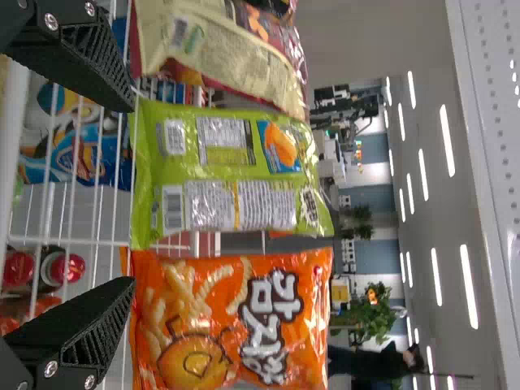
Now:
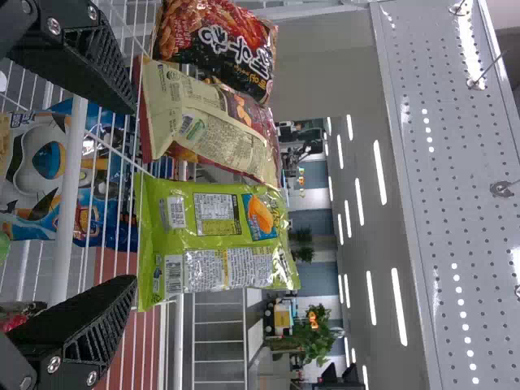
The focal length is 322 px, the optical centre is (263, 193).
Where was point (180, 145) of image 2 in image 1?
[180, 63]
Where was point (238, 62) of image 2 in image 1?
out of view
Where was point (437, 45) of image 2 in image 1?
out of view
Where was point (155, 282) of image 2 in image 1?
[153, 217]
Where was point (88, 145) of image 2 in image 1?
hidden
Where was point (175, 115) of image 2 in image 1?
[166, 20]
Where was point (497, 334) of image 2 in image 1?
out of view
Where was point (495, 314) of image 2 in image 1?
out of view
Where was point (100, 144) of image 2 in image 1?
hidden
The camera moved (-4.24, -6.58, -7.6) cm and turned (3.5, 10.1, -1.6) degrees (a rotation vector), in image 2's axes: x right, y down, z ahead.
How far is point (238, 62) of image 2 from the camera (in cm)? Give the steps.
Match in image 1: out of view, so can't triangulate
Estimated depth ≈ 50.6 cm
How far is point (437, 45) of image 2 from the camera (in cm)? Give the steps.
Match in image 1: out of view, so can't triangulate
Estimated depth ≈ 52.2 cm
